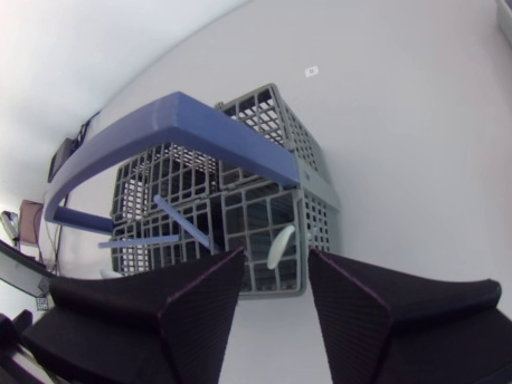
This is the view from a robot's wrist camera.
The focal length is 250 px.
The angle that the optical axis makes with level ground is 55 degrees.
